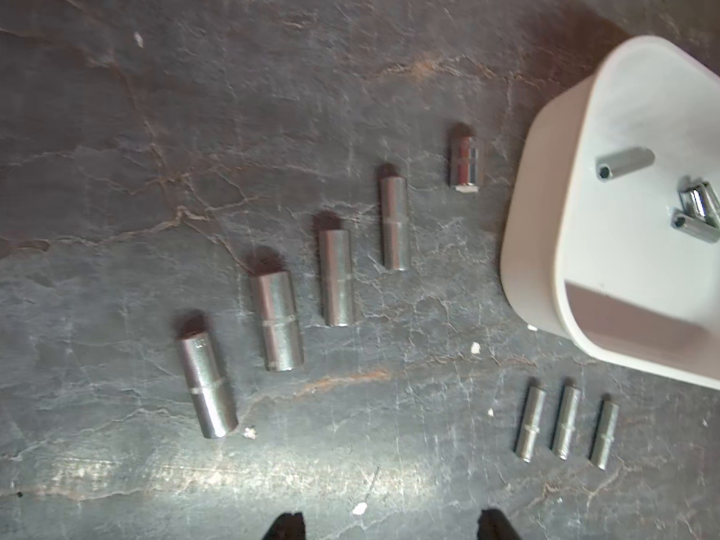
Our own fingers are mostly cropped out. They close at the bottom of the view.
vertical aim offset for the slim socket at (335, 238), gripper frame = Up: 1.9cm.
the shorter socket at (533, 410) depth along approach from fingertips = 15.3cm.
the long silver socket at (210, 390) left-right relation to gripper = Left.
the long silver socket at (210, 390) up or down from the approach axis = Down.
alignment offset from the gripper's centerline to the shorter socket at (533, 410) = Right: 9.8cm, down: 10.0cm.
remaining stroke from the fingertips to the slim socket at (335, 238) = 13.9cm.
